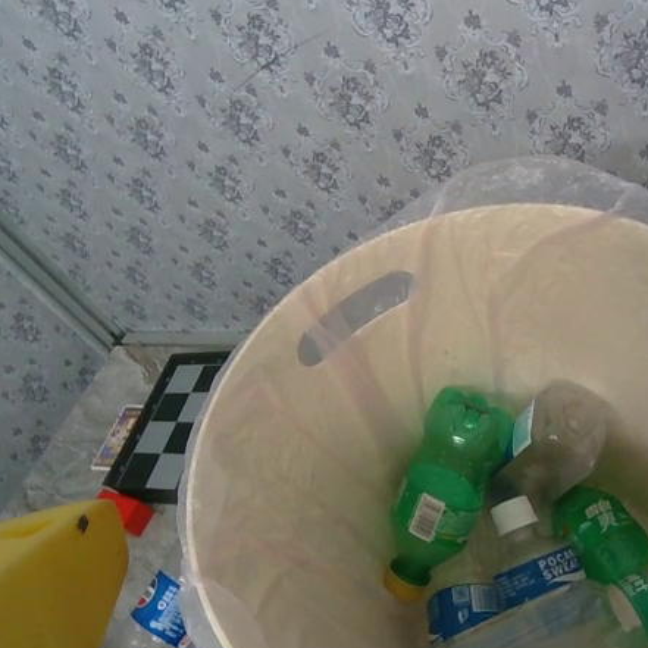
Q: What width must the gripper clear to close on the green bottle seen at (443, 490)? Use cm.
A: 5.7
Q: What's the physical length of the green bottle seen at (443, 490)? Use cm.
A: 14.9
Q: From where this photo was taken, how far away is the blue-labelled bottle seen at (509, 588)? Use cm.
A: 38.7
